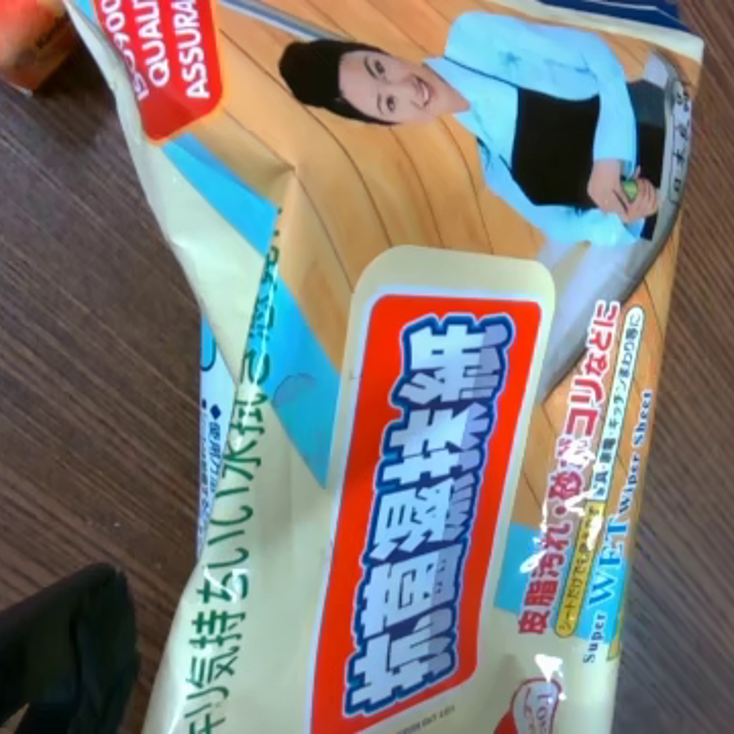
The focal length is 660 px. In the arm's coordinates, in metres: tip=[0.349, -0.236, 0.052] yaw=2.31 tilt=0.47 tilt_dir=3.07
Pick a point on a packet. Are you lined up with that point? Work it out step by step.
Packet: pixel (408, 155)
Spot straight below the gripper: (406, 535)
Gap right in the picture ≈ -0.002 m
Gap up in the picture ≈ 0.064 m
Picture right, in the arm's axes = (cos(yaw), sin(yaw)) = (cos(2.31), sin(2.31)) = (-0.674, 0.739)
Picture up, in the arm's axes = (-sin(yaw), cos(yaw)) = (-0.739, -0.674)
Move = gap right · picture right + gap up · picture up = -0.002 · (-0.674, 0.739) + 0.064 · (-0.739, -0.674) = (-0.046, -0.045) m
Target = tip + move = (0.349, -0.236) + (-0.046, -0.045) = (0.303, -0.281) m
Length of the move = √((-0.046)² + (-0.045)²) = 0.064 m
Lined up (within 0.02 m)? 0.064 ≥ 0.02, so no
